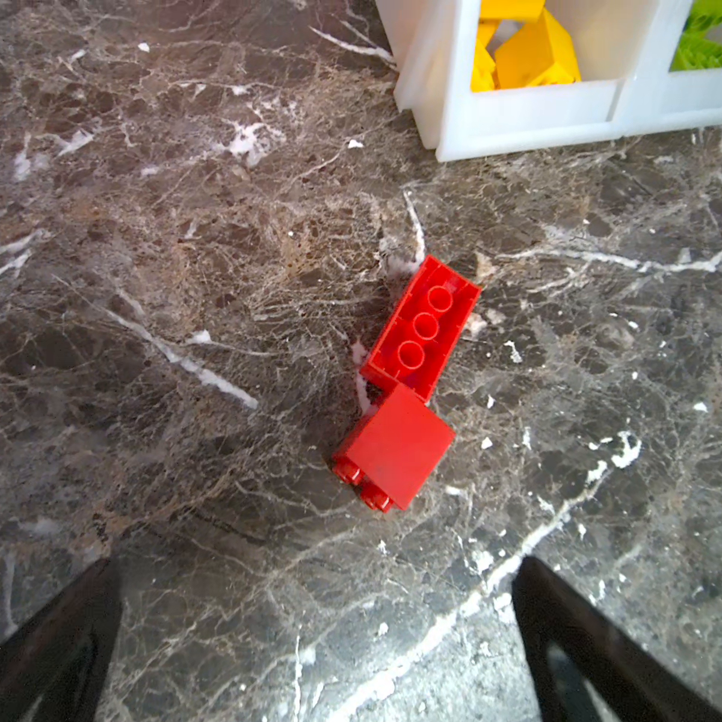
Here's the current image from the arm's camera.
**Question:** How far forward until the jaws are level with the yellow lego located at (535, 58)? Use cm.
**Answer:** 21.4

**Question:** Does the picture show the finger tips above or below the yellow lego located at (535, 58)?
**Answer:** below

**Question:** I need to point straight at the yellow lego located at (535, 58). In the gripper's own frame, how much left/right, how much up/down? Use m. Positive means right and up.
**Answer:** (0.127, 0.123)

